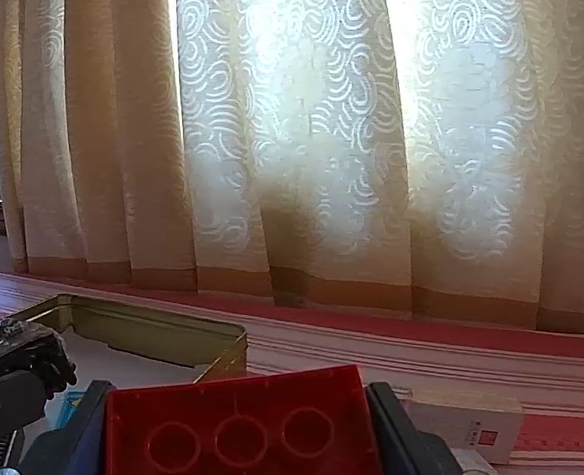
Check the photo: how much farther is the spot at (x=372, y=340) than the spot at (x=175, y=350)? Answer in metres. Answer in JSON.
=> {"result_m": 0.080}
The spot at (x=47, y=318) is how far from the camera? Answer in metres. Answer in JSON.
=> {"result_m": 0.372}
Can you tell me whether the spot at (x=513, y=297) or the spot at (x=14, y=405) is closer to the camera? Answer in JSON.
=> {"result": "spot at (x=14, y=405)"}
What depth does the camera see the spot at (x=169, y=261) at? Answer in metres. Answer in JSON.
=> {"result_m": 0.551}
